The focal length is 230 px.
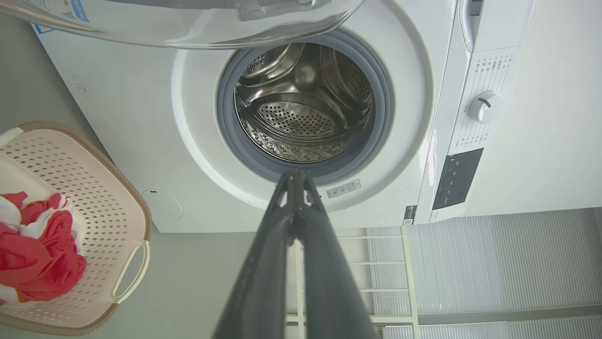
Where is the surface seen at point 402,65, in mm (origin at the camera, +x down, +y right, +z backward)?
(-164, 175, -390)

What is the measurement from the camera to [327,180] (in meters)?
0.540

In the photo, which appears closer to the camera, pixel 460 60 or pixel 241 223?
pixel 460 60

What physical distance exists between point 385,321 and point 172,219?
1.848 meters

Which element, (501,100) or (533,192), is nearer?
(501,100)

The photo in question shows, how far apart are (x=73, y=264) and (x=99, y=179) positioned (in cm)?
15.2

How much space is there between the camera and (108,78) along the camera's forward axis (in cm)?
42.1

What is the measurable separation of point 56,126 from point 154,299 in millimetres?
569

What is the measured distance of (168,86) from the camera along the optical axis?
16.58 inches

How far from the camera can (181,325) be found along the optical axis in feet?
2.489

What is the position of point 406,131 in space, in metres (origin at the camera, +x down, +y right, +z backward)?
(-0.061, 0.210, -0.454)

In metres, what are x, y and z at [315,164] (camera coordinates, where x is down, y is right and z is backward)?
(0.006, 0.040, -0.560)

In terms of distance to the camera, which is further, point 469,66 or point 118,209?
point 118,209

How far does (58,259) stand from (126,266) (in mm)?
103

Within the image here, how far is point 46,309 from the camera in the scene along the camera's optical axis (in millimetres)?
342

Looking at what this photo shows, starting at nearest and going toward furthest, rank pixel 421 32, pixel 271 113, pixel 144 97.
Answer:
pixel 421 32 < pixel 144 97 < pixel 271 113

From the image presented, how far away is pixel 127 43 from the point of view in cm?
38.4

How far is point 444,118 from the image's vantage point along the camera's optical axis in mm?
424

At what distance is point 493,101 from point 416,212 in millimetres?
282

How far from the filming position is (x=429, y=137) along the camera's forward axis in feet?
1.459

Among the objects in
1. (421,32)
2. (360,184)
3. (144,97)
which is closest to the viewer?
(421,32)

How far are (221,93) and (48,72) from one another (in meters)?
0.336

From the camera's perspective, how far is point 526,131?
0.457 meters
